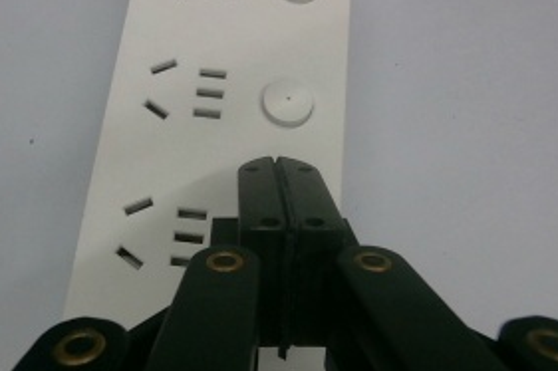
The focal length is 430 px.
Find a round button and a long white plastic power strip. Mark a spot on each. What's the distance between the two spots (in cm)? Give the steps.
Round button: at (286, 98), depth: about 12.1 cm
Long white plastic power strip: at (227, 90), depth: about 12.2 cm
Gap in the image plane: about 1.7 cm
Depth gap = 12.2 - 12.1 = 0.1 cm
Straight-line distance = sqrt(gap in the image plane^2 + depth gap^2) = sqrt(1.7^2 + 0.1^2) = 1.7 cm
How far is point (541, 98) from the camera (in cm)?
16.5
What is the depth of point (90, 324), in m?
0.064
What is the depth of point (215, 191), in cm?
11.5
